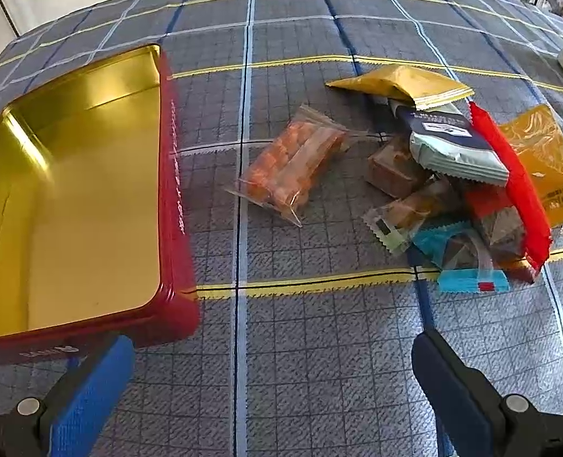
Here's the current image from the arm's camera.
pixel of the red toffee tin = column 69, row 215
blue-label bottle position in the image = Not in the image
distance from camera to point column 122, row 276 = 189 millimetres
